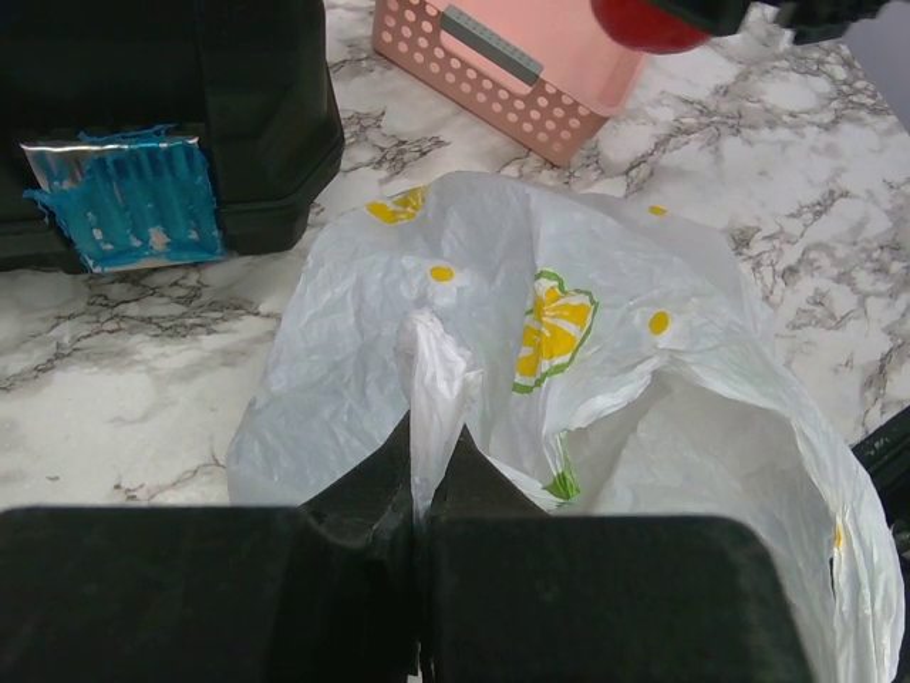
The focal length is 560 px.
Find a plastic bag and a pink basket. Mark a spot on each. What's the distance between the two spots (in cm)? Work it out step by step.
Plastic bag: at (532, 305), depth: about 23.5 cm
Pink basket: at (532, 64), depth: about 39.1 cm
Gap in the image plane: about 18.3 cm
Depth gap = 39.1 - 23.5 = 15.6 cm
Distance = sqrt(gap in the image plane^2 + depth gap^2) = sqrt(18.3^2 + 15.6^2) = 24.0 cm
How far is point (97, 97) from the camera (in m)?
0.218
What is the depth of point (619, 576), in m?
0.032
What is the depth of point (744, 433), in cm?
30.4
